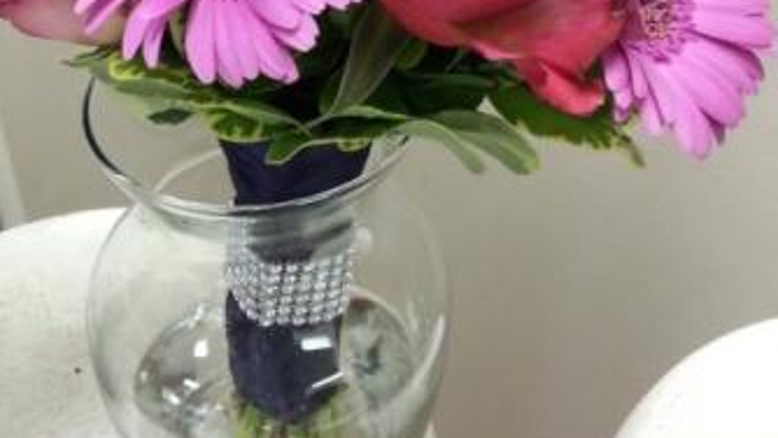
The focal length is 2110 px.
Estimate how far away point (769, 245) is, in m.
0.936
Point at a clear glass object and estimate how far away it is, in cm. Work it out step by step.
Position in the image: (327, 350)
Endpoints: (108, 243), (425, 429)
Size in pixels = √((425 - 108)² + (429 - 243)²) = 368 px
True size ≈ 12.7 cm
Distance from the camera = focal length · true size / size in pixels = 2110 · 12.7 / 368 = 72.8 cm
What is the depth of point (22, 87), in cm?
101.3
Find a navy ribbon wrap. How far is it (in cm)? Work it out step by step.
Position in the image: (287, 238)
Endpoints: (283, 420), (299, 152)
Size in pixels = √((299 - 283)² + (420 - 152)²) = 268 px
True size ≈ 8.9 cm
Distance from the camera = focal length · true size / size in pixels = 2110 · 8.9 / 268 = 70.1 cm
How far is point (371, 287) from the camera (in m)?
0.730
